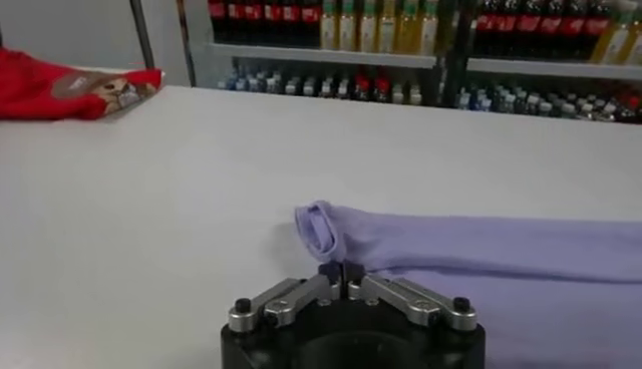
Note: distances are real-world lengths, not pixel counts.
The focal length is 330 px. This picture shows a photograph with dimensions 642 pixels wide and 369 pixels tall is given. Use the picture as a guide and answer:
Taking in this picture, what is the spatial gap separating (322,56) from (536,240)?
3.699 feet

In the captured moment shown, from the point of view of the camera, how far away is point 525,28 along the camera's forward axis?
3.757 feet

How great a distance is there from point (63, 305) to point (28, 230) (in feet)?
0.349

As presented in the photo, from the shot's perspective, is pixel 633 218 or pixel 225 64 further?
pixel 225 64

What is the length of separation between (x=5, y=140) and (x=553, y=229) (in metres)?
0.619

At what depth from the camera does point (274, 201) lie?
32.1cm

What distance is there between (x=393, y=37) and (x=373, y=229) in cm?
112.9

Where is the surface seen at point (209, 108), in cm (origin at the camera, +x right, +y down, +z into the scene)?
(-17.4, -12.5, 51.2)

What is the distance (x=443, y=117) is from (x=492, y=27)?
0.900 metres

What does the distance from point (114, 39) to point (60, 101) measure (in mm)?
1921

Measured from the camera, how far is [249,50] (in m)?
1.270

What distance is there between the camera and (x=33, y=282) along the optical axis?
9.23 inches

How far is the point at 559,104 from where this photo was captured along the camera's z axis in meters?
1.300

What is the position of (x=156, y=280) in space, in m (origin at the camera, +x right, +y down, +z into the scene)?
(-0.119, 0.066, 0.238)

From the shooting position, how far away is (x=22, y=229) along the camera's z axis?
280mm

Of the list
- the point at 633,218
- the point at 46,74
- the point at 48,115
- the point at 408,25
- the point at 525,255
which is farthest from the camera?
the point at 408,25

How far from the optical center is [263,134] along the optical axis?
44.0 centimetres

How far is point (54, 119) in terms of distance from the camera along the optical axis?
459 mm

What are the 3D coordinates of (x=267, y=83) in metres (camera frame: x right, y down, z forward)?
(-0.223, -0.438, 1.368)

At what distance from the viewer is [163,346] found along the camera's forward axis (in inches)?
7.76

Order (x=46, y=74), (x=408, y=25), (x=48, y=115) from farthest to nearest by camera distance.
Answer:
(x=408, y=25)
(x=46, y=74)
(x=48, y=115)

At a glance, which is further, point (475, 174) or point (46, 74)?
point (46, 74)

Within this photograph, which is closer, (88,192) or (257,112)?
(88,192)
